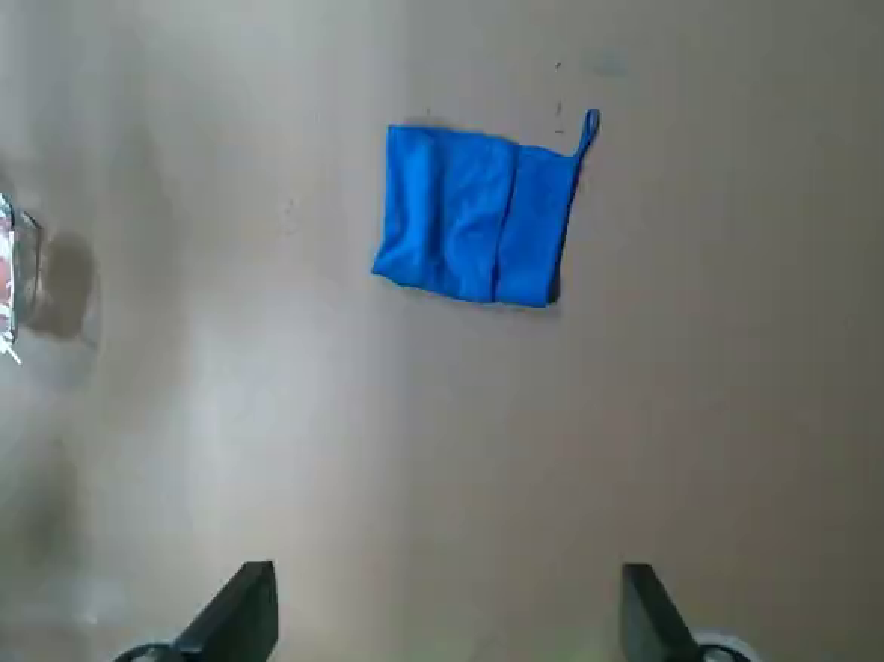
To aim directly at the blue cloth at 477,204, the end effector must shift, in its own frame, up.
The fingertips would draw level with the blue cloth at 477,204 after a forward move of 40 cm.
